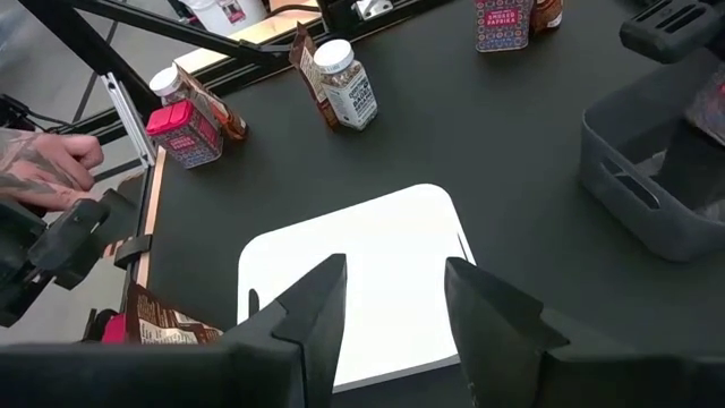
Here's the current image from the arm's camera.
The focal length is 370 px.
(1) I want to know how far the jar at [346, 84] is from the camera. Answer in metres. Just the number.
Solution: 0.43
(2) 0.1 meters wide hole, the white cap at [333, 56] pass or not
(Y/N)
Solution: Y.
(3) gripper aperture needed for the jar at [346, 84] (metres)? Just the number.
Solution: 0.05
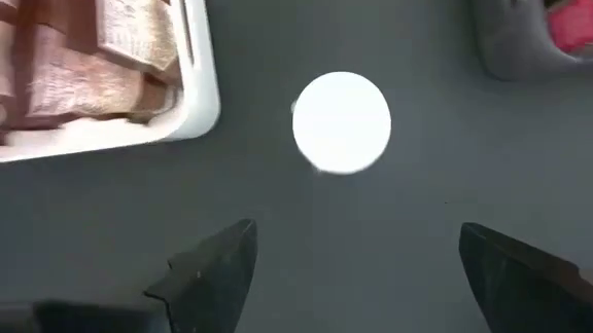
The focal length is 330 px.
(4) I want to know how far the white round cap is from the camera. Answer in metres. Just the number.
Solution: 0.15
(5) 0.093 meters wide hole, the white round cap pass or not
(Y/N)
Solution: Y.
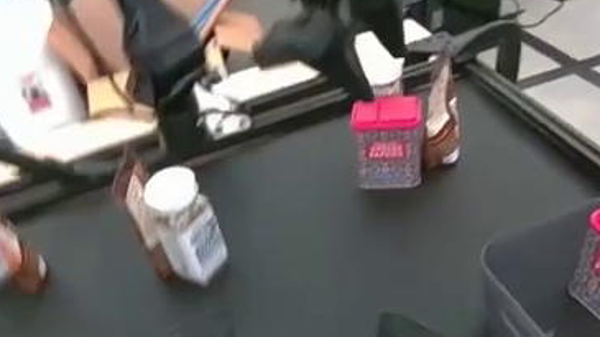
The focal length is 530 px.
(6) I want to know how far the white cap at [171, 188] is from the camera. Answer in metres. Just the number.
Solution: 0.46
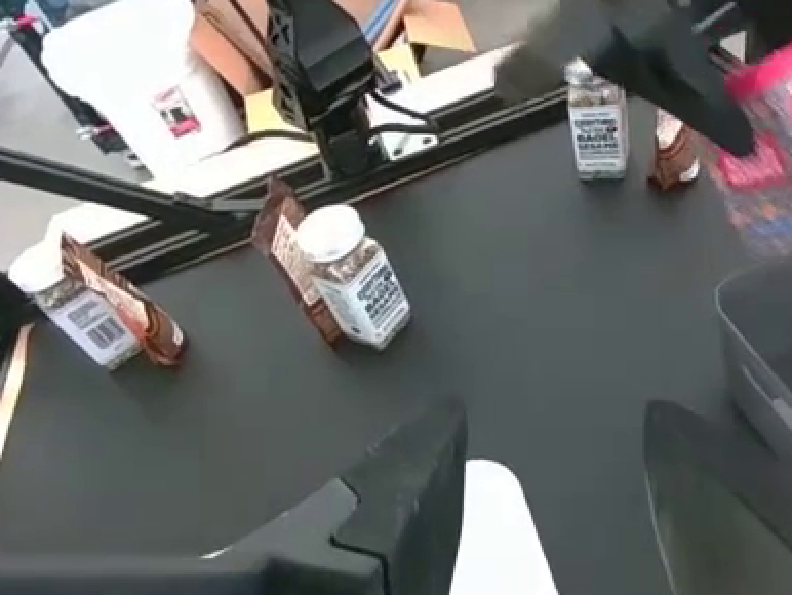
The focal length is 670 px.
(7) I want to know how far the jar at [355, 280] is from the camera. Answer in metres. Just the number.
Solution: 0.46
